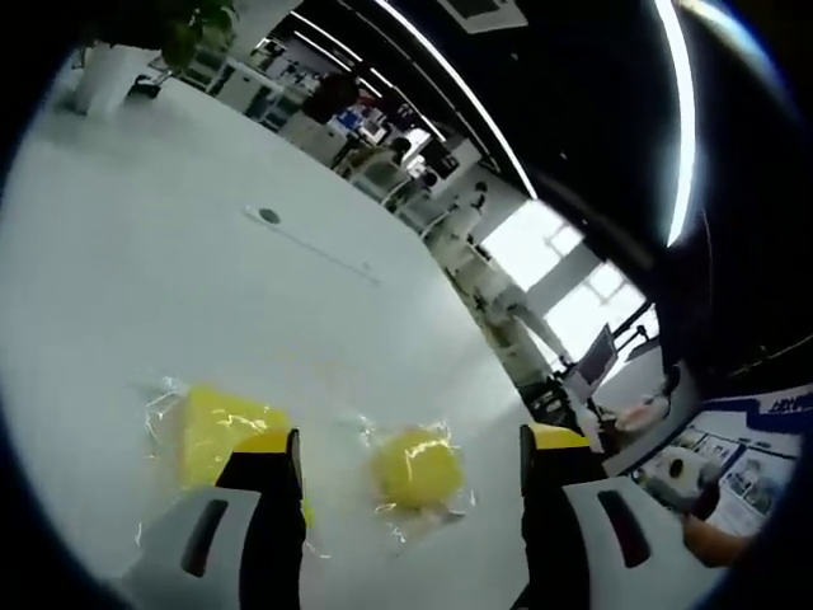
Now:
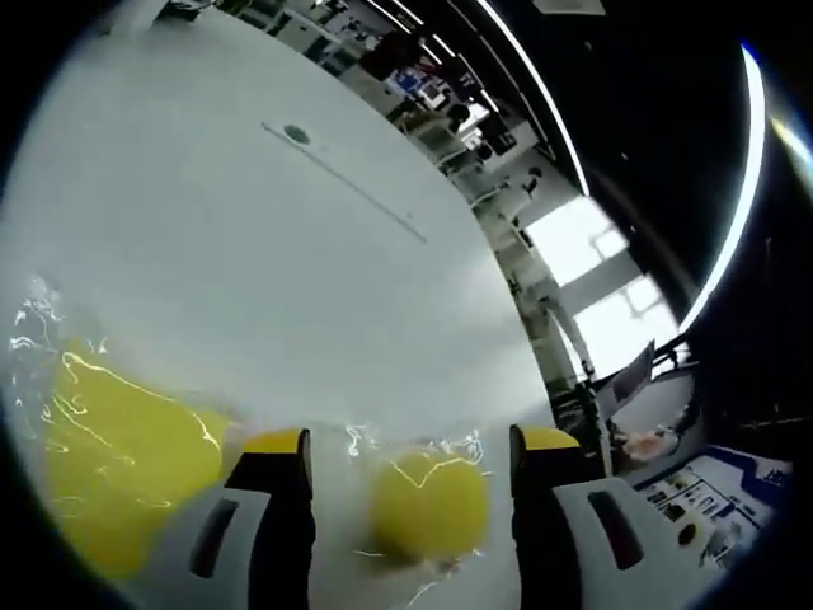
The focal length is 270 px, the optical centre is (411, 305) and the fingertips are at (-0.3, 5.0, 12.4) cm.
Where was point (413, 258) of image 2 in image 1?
[376, 302]
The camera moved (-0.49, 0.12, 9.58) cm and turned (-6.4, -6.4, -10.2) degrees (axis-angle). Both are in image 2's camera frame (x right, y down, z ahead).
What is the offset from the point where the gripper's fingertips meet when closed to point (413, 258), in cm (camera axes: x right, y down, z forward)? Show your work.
In image 1: (376, 302)
Lens distortion: too large to triangulate
Depth ≈ 34.7 cm
Right of the camera = (x − centre x) × depth / focal length = (413 − 411) × 34.7 / 270 = 0.3 cm
Down from the camera = (y − centre y) × depth / focal length = (258 − 305) × 34.7 / 270 = -6.0 cm
From the fingertips = (right, down, depth) − fingertips = (0.3, -6.0, 34.7) − (-0.3, 5.0, 12.4) = (0.6, -11.0, 22.3) cm
Between the fingers? no
